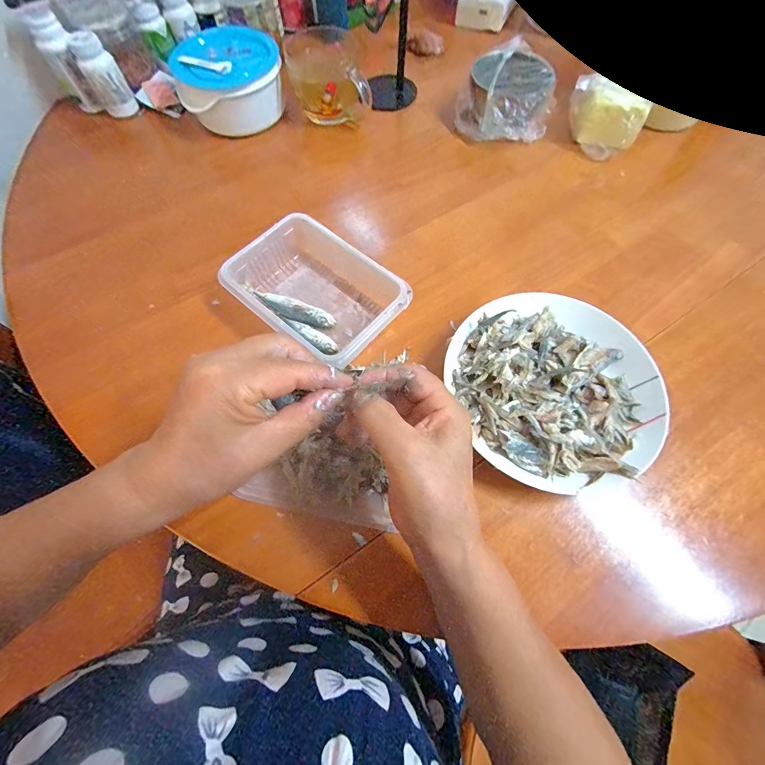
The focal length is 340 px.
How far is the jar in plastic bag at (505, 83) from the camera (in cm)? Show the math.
Endpoints: (517, 35), (517, 141)
Actual size ≈ 16.1 cm
Size in the image = 141 - 35 = 106 px
Depth = focal length * actual size / size in the image = 340 * 16.1 / 106 = 51.6 cm
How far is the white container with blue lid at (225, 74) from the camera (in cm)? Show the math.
Endpoints: (167, 65), (282, 65)
Actual size ≈ 17.6 cm
Size in the image = 282 - 167 = 115 px
Depth = focal length * actual size / size in the image = 340 * 17.6 / 115 = 52.0 cm
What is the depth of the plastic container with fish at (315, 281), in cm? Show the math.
Endpoints: (243, 247), (375, 338)
Actual size ≈ 18.0 cm
Size in the image = sqrt((375 - 243)^2 + (338 - 247)^2) = 160 px
Depth = focal length * actual size / size in the image = 340 * 18.0 / 160 = 38.2 cm
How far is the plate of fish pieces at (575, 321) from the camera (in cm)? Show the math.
Endpoints: (447, 390), (667, 390)
Actual size ≈ 21.9 cm
Size in the image = 667 - 447 = 220 px
Depth = focal length * actual size / size in the image = 340 * 21.9 / 220 = 33.8 cm
